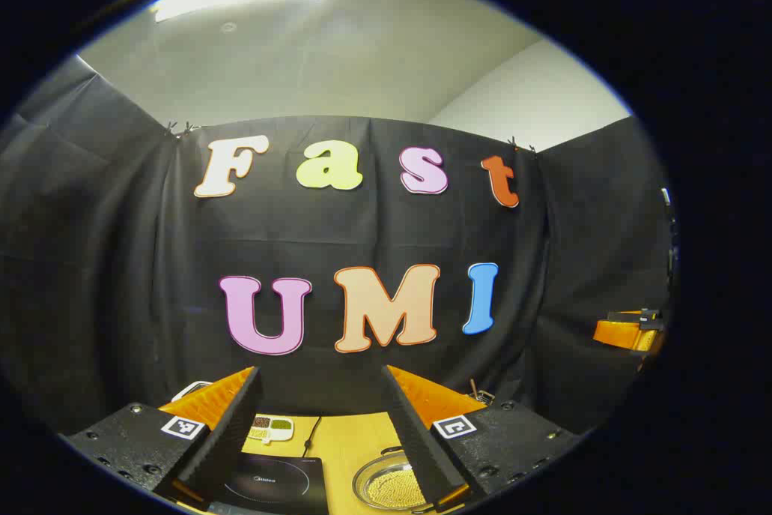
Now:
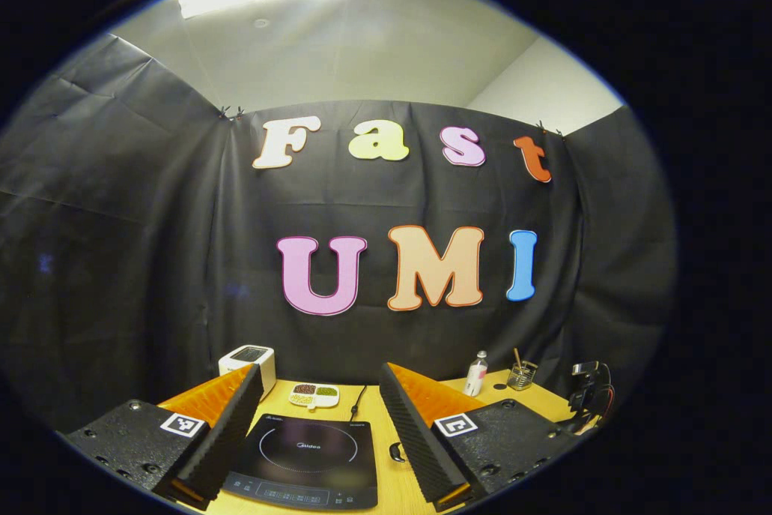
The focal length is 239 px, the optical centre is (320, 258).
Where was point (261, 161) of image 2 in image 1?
[203, 189]
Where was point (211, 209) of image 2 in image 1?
[153, 241]
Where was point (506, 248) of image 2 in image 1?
[464, 283]
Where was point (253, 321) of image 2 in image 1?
[203, 358]
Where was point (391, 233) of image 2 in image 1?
[338, 275]
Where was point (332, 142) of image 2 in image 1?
[279, 167]
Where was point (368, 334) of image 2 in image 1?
[317, 373]
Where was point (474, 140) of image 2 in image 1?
[437, 163]
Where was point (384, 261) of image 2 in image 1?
[331, 304]
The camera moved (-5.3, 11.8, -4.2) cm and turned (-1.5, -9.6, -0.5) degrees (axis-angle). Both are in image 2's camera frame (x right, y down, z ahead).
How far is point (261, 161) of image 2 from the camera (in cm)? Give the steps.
Match in image 1: (203, 189)
Lens distortion: too large to triangulate
Estimated depth ~ 81.7 cm
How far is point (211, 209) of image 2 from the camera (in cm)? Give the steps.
Match in image 1: (153, 241)
Lens distortion: too large to triangulate
Estimated depth ~ 82.7 cm
